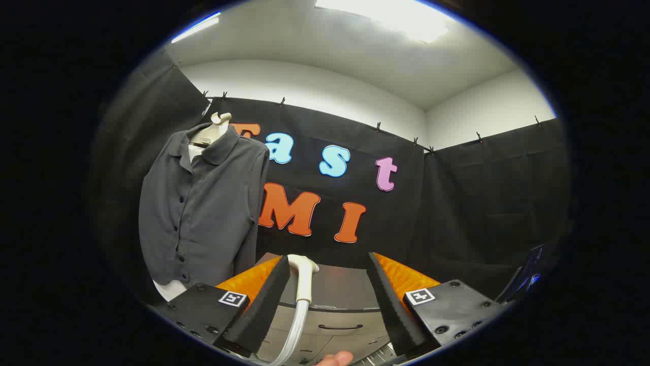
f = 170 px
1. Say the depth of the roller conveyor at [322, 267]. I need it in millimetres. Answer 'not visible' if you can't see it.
not visible
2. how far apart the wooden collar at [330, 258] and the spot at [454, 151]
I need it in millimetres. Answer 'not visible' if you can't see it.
not visible
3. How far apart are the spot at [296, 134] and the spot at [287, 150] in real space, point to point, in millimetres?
About 166 millimetres.
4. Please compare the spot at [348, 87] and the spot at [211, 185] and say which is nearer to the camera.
The spot at [211, 185].
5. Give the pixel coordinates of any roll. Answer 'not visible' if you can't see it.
not visible
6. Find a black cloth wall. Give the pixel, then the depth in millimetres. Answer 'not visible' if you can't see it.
[457, 203], 1022 millimetres
